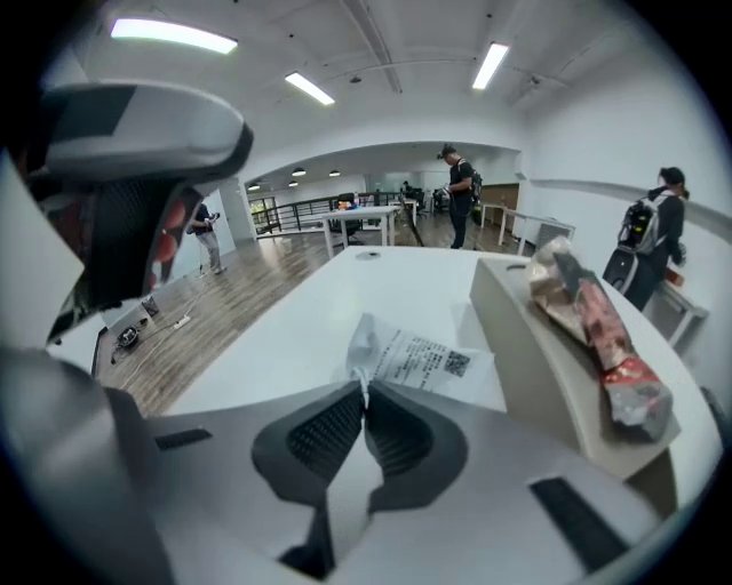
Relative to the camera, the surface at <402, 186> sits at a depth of 4.89 m.
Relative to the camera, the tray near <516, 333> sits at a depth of 0.11 m.
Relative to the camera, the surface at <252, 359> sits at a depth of 0.17 m.
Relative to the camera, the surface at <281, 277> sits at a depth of 2.30 m.
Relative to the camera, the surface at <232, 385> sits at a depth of 0.14 m.
